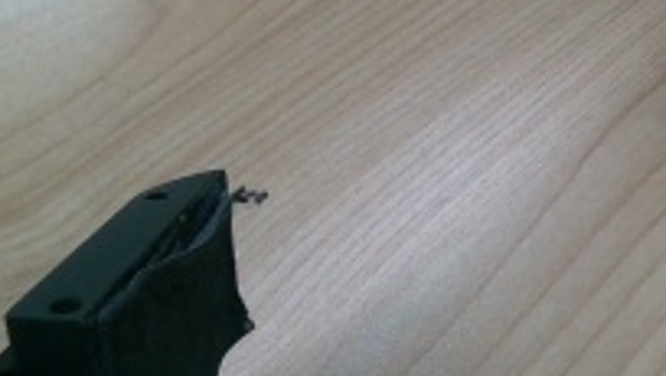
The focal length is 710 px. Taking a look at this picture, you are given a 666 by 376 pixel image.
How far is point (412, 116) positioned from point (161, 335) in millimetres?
100

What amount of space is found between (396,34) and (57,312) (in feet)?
0.41

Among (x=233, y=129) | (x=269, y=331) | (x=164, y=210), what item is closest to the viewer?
(x=164, y=210)

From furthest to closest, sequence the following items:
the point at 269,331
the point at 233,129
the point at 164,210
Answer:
the point at 233,129, the point at 269,331, the point at 164,210

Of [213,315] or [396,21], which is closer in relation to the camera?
[213,315]

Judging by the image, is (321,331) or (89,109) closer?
(321,331)

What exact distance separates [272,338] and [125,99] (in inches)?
2.56

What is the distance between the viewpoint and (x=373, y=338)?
14.0cm

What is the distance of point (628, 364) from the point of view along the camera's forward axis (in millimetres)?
137

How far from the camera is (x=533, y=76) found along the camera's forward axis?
173 mm

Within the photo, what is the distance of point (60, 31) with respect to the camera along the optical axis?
175 millimetres

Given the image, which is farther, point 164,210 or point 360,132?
point 360,132

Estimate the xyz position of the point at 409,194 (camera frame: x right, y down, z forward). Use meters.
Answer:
(0.017, 0.001, 0.156)

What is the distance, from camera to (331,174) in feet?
0.52

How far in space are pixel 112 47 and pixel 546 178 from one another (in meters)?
0.10

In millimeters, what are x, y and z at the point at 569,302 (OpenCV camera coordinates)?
(50, 24, 144)

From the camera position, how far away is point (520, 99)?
16.9 cm

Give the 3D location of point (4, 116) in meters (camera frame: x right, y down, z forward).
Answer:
(-0.069, -0.015, 0.163)

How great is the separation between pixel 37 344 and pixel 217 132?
0.10 m

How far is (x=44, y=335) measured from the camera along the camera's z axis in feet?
0.23

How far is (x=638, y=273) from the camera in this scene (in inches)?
5.79

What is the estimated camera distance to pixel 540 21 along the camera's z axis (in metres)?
0.18

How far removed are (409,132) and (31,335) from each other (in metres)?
0.11
